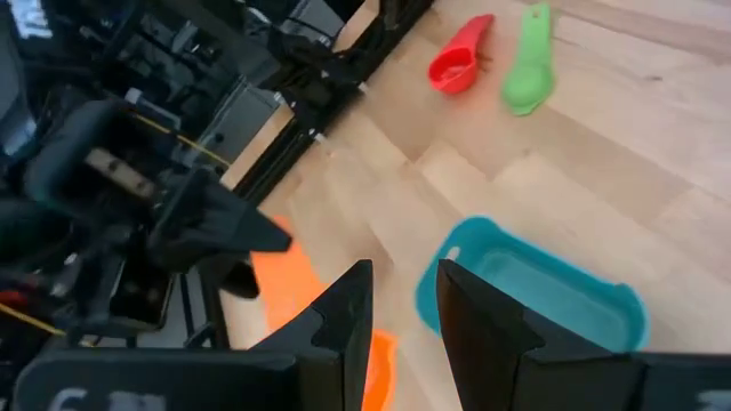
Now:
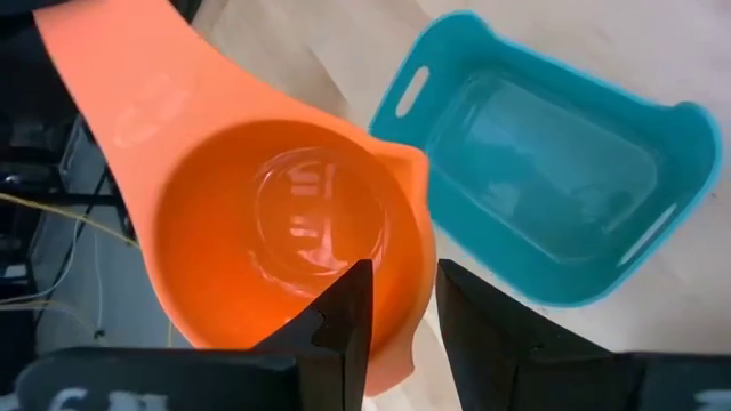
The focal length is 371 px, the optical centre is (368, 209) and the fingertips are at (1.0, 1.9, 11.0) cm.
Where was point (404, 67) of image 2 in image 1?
[444, 247]
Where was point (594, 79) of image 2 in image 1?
[566, 262]
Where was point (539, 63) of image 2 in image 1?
[531, 249]
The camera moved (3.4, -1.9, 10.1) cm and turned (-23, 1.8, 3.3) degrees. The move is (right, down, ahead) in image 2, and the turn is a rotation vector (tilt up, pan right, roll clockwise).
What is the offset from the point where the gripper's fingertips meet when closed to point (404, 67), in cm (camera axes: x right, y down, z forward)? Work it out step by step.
In image 1: (444, 247)
Lens distortion: small
Without the rotation = (444, 247) rotated by (23, -1.8, -3.3) degrees = (432, 90)
Shift in x = 432 - 404 = 28 px
Pixels from centre = 432 - 368 = 64 px
Depth = (focal length · move right - pixels from centre · move ahead) / shift = (371 · 3.4 - 64 · 10.1) / 28 = (1261.4 - 646.4) / 28 = 615 / 28 = 22.0 cm
Right of the camera = (x - centre x) · depth / focal length = (404 - 368) · 22.0 / 371 = 2.1 cm
Down from the camera = (y - centre y) · depth / focal length = (67 - 209) · 22.0 / 371 = -8.4 cm
Offset = (right, down, depth) - fingertips = (2.1, -8.4, 22.0) - (1.0, 1.9, 11.0) = (1.1, -10.3, 11.0) cm
Between the fingers? no
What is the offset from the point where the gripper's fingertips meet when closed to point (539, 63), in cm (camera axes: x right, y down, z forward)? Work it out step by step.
In image 1: (531, 249)
Lens distortion: small, but the shift is too small to rely on once the turn is undone
Depth ≈ 19.7 cm
Right of the camera = (x - centre x) · depth / focal length = (539 - 368) · 19.7 / 371 = 9.1 cm
Down from the camera = (y - centre y) · depth / focal length = (63 - 209) · 19.7 / 371 = -7.8 cm
Offset = (right, down, depth) - fingertips = (9.1, -7.8, 19.7) - (1.0, 1.9, 11.0) = (8.1, -9.7, 8.7) cm
Between the fingers? no
